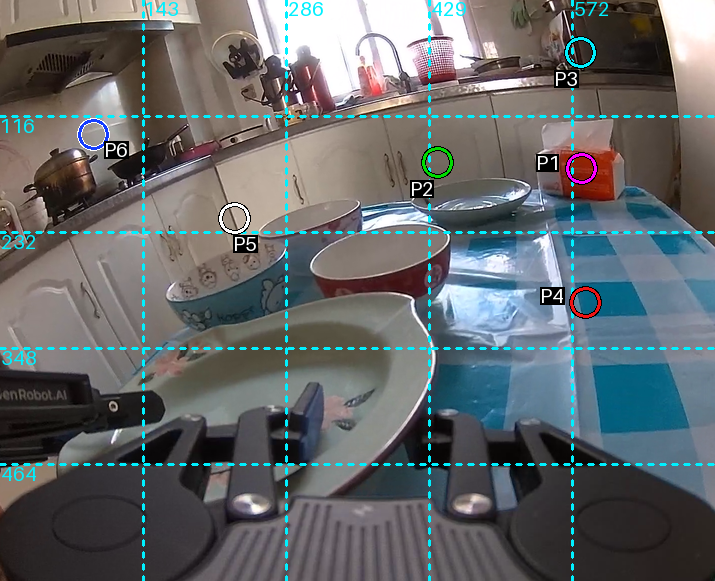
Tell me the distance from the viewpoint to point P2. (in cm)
About 125.8 cm.
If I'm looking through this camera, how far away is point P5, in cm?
About 162.6 cm.
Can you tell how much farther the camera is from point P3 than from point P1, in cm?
About 55.2 cm.
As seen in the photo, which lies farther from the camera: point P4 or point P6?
Point P6.
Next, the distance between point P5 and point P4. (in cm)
About 159.7 cm.
